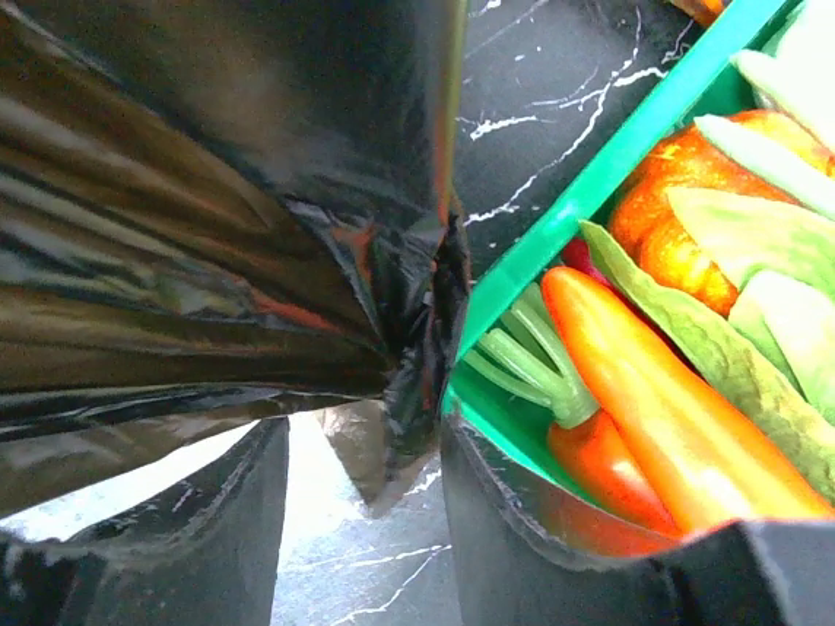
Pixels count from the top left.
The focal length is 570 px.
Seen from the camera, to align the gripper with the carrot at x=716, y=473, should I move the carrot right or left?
left
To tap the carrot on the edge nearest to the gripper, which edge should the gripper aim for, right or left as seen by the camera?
left
